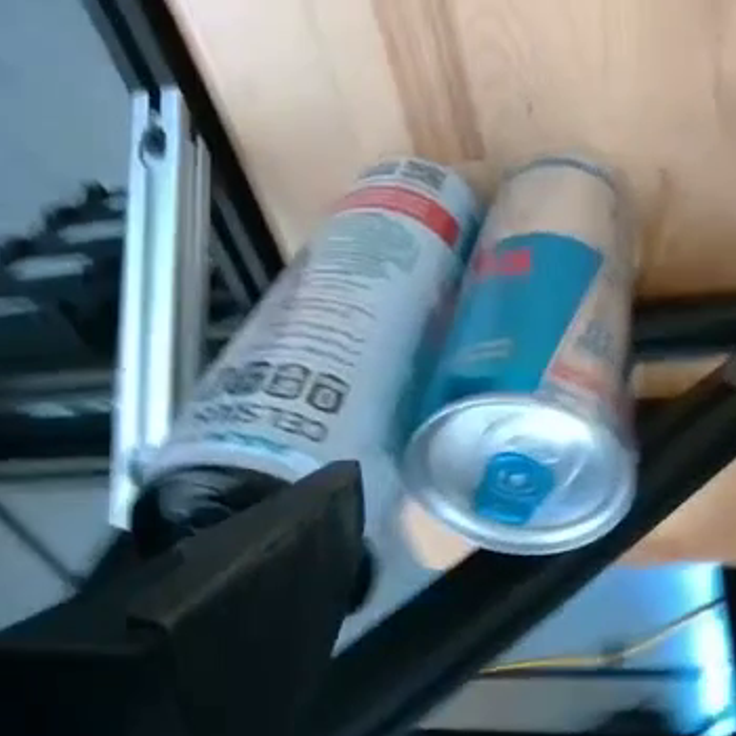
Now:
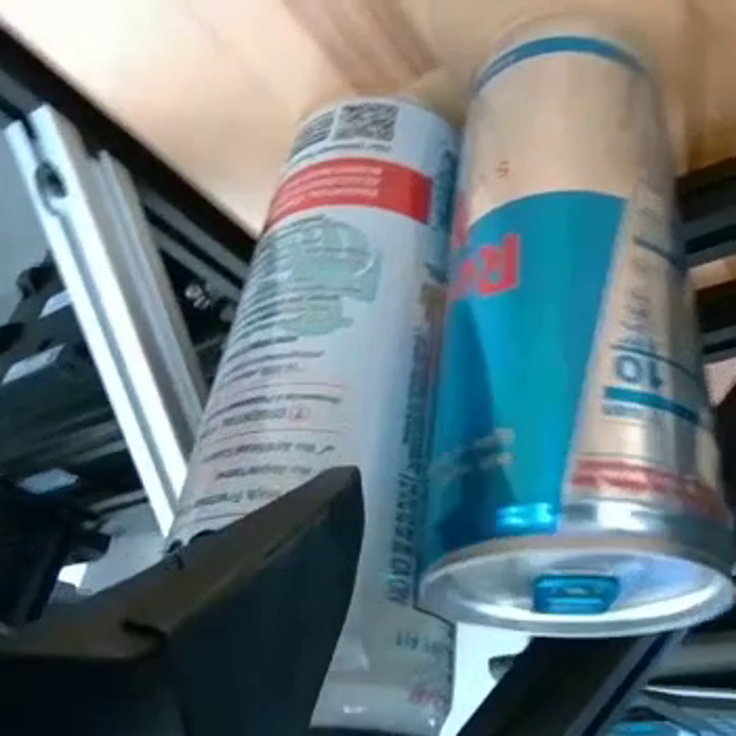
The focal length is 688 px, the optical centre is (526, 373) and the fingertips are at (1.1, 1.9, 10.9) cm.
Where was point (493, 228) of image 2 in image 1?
[512, 244]
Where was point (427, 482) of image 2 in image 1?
[431, 378]
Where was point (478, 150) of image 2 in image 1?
[507, 205]
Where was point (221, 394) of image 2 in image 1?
[278, 297]
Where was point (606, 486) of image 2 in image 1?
[572, 383]
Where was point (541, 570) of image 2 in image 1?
[503, 447]
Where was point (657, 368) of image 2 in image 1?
[611, 342]
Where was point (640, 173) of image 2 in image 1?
[614, 251]
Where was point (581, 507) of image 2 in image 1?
[551, 395]
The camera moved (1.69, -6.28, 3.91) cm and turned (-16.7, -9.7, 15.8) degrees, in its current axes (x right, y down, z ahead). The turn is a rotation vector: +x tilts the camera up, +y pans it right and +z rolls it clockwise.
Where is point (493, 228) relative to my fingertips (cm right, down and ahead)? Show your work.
Same point in image 1: (512, 244)
Lens distortion: small
Without the rotation = (512, 244) rotated by (16.7, 9.7, -15.8) degrees = (565, 11)
Parallax in y = 11 - 228 = -217 px
Pixels from centre = 11 - 373 = -362 px
Depth = (focal length × move down - pixels from centre × move ahead) / parallax = (688 × (-6.28) - (-362) × 3.91) / (-217) = (-4320.64 - (-1415.42)) / (-217) = -2905.22 / (-217) = 13.4 cm
Right of the camera = (x - centre x) × depth / focal length = (493 - 526) × 13.4 / 688 = -0.6 cm
Down from the camera = (y - centre y) × depth / focal length = (228 - 373) × 13.4 / 688 = -2.8 cm
From the fingertips = (right, down, depth) - fingertips = (-0.6, -2.8, 13.4) - (1.1, 1.9, 10.9) = (-1.7, -4.7, 2.5) cm
Between the fingers? no
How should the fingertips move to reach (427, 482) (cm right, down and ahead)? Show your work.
Same point in image 1: (431, 378)
Lens distortion: small
Without the rotation = (431, 378) rotated by (16.7, 9.7, -15.8) degrees = (523, 186)
Parallax in y = 186 - 482 = -296 px
Pixels from centre = 186 - 373 = -187 px
Depth = (focal length × move down - pixels from centre × move ahead) / parallax = (688 × (-6.28) - (-187) × 3.91) / (-296) = (-4320.64 - (-731.17)) / (-296) = -3589.47 / (-296) = 12.1 cm
Right of the camera = (x - centre x) × depth / focal length = (427 - 526) × 12.1 / 688 = -1.7 cm
Down from the camera = (y - centre y) × depth / focal length = (482 - 373) × 12.1 / 688 = 1.9 cm
From the fingertips = (right, down, depth) - fingertips = (-1.7, 1.9, 12.1) - (1.1, 1.9, 10.9) = (-2.8, 0.0, 1.2) cm
Between the fingers? maybe
